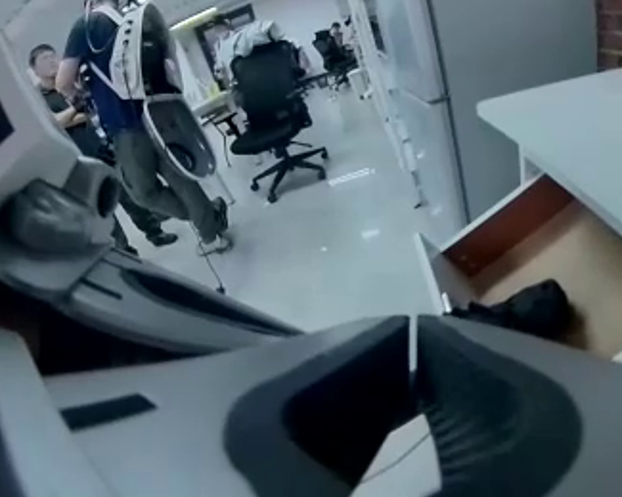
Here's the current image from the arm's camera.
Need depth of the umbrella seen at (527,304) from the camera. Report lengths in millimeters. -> 270 mm.
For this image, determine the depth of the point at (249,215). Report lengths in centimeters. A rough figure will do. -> Maybe 208 cm.
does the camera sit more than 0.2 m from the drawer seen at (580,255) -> yes
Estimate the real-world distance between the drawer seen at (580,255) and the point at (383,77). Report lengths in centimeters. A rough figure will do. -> It's about 99 cm.
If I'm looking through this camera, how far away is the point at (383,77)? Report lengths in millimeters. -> The point at (383,77) sits about 986 mm away.
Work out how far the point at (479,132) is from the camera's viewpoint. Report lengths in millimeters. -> Its depth is about 596 mm.
